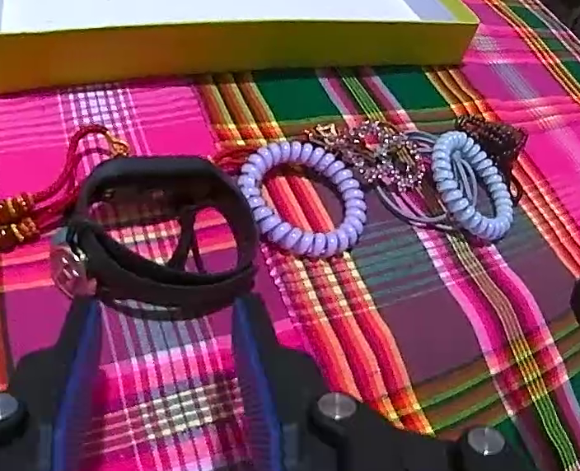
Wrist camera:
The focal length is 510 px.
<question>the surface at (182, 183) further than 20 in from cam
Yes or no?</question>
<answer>No.</answer>
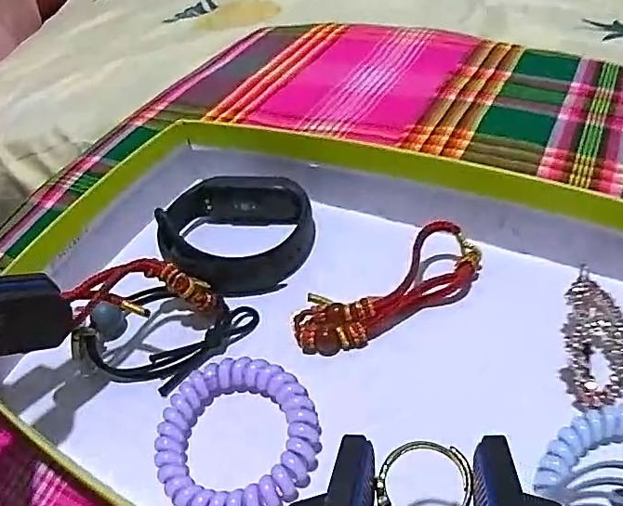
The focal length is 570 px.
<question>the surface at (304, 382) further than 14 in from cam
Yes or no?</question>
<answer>No.</answer>
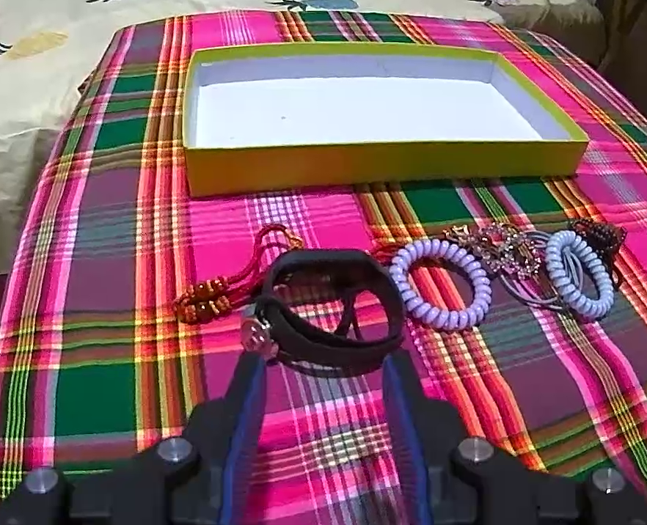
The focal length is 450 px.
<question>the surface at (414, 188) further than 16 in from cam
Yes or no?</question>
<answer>No.</answer>
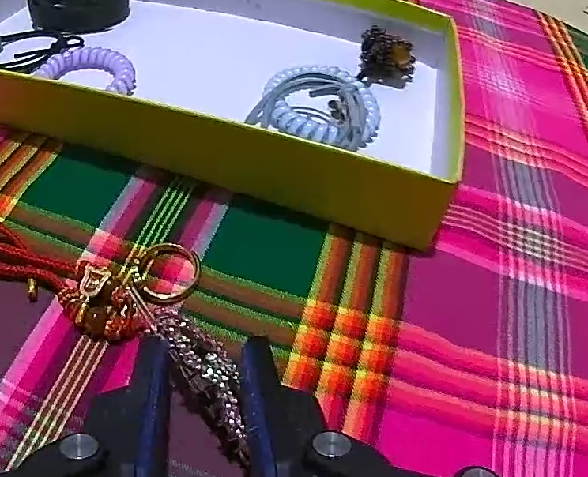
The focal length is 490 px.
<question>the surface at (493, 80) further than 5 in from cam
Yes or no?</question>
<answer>Yes.</answer>
